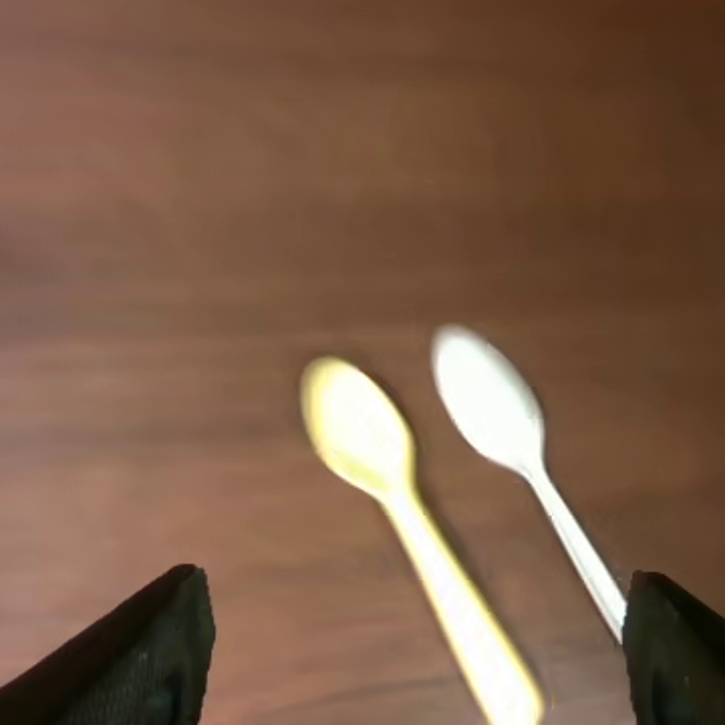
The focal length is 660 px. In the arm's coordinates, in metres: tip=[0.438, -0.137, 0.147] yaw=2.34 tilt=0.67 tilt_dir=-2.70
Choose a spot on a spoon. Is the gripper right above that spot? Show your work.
Spoon: pixel (357, 429)
Where the gripper would land: (315, 532)
Error right in the picture ≈ 0.016 m
Error up in the picture ≈ 0.039 m
Picture right, in the arm's axes = (cos(yaw), sin(yaw)) = (cos(2.34), sin(2.34)) = (-0.696, 0.718)
Picture up, in the arm's axes = (-sin(yaw), cos(yaw)) = (-0.718, -0.696)
Move = error right · picture right + error up · picture up = 0.016 · (-0.696, 0.718) + 0.039 · (-0.718, -0.696) = (-0.039, -0.016) m
New position = tip + move = (0.438, -0.137) + (-0.039, -0.016) = (0.399, -0.153) m
Distance to move = √((-0.039)² + (-0.016)²) = 0.042 m
Lined up (within 0.02 m)? 0.042 ≥ 0.02, so no
